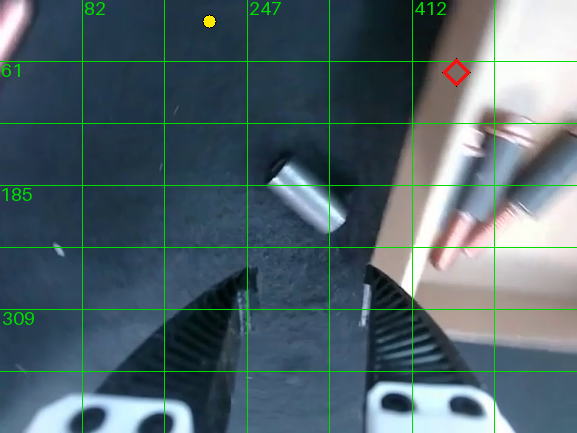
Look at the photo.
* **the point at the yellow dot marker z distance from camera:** 6.0 inches.
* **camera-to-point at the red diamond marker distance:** 5.4 inches.
